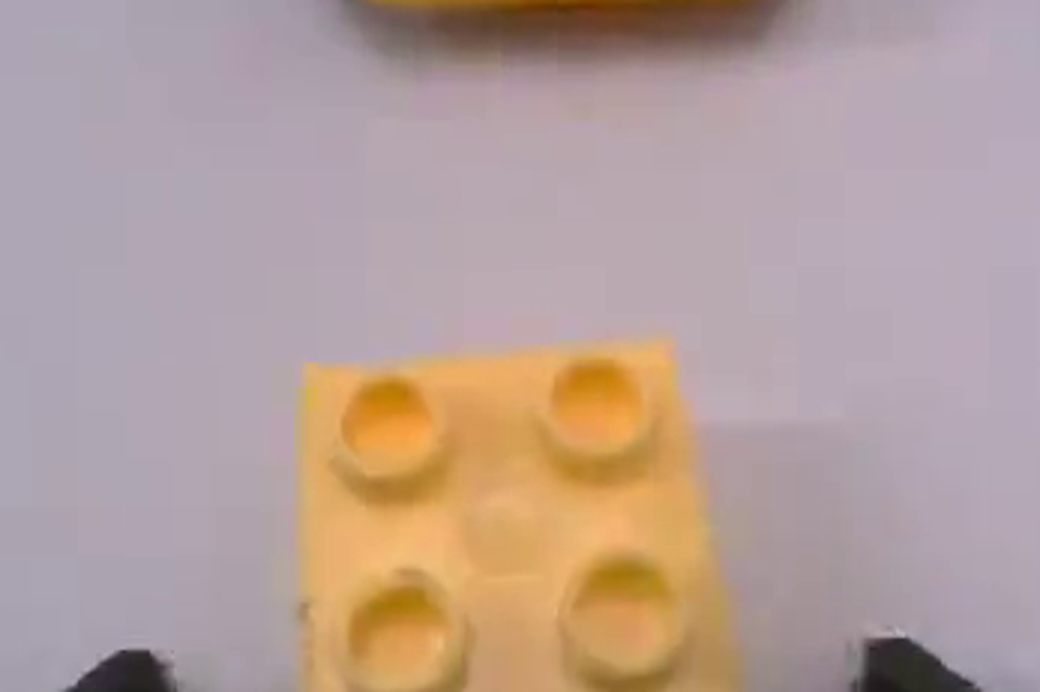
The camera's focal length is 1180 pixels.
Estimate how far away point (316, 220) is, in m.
0.132
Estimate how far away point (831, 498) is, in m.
0.114
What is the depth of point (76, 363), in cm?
12.3
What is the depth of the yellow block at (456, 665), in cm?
8.0
